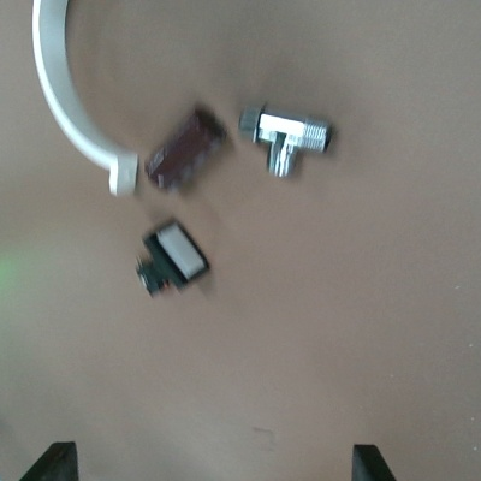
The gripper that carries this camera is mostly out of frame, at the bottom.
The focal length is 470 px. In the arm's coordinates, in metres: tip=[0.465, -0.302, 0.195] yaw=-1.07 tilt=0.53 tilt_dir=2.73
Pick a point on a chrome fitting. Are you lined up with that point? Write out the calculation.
Chrome fitting: at (285, 130)
Spot straight below the gripper: (348, 277)
Offset right in the image ≈ -0.041 m
Offset up in the image ≈ 0.100 m
Image right, in the arm's axes = (cos(yaw), sin(yaw)) = (cos(-1.07), sin(-1.07)) = (0.480, -0.877)
Image up, in the arm's axes = (-sin(yaw), cos(yaw)) = (0.877, 0.480)
Move = offset right × image right + offset up × image up = -0.041 × (0.480, -0.877) + 0.100 × (0.877, 0.480) = (0.068, 0.084) m
New position = tip + move = (0.465, -0.302) + (0.068, 0.084) = (0.533, -0.218) m
Distance to move = √(0.068² + 0.084²) = 0.108 m
Lined up (within 0.02 m)? 0.108 ≥ 0.02, so no
